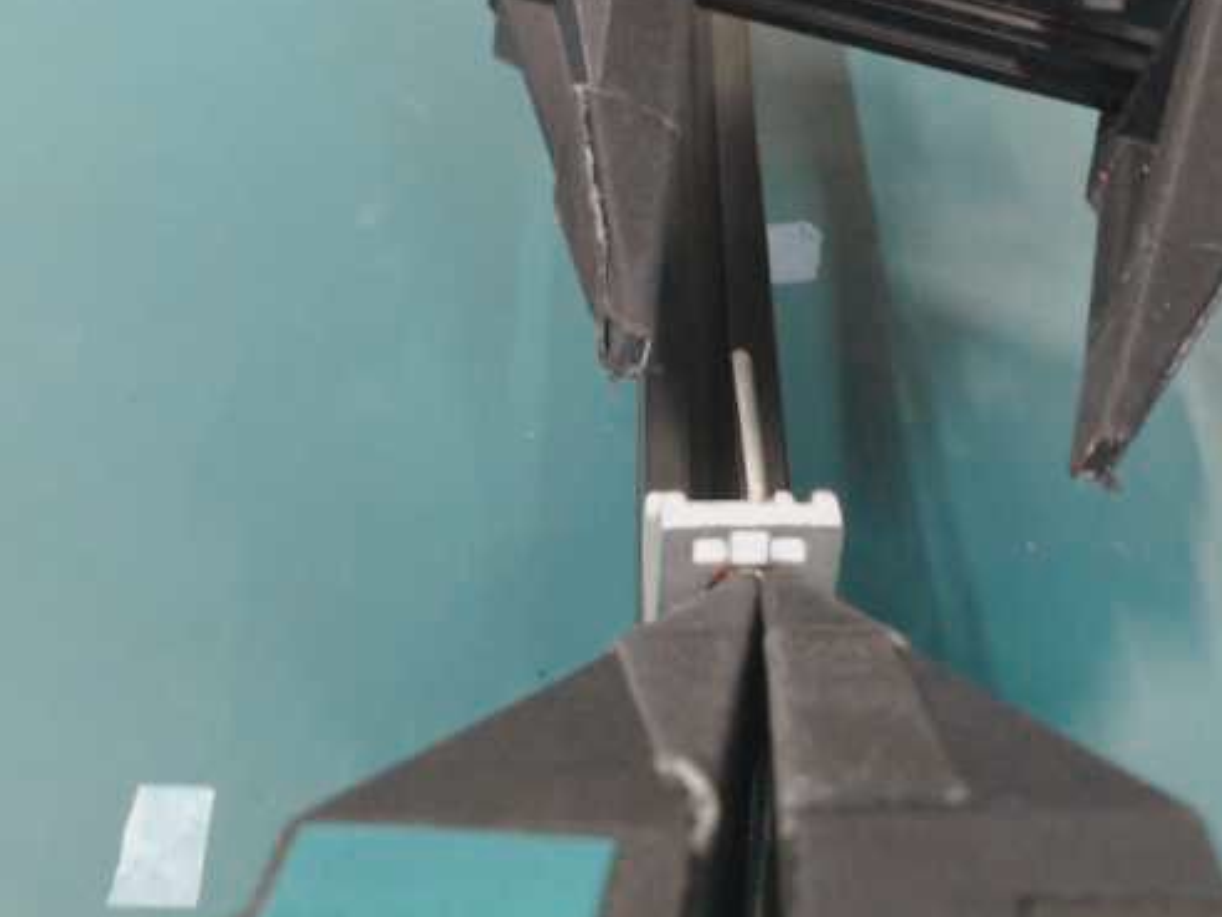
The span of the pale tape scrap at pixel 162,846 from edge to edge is 0.01 metres.
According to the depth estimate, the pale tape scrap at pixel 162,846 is 0.21 metres from the camera.
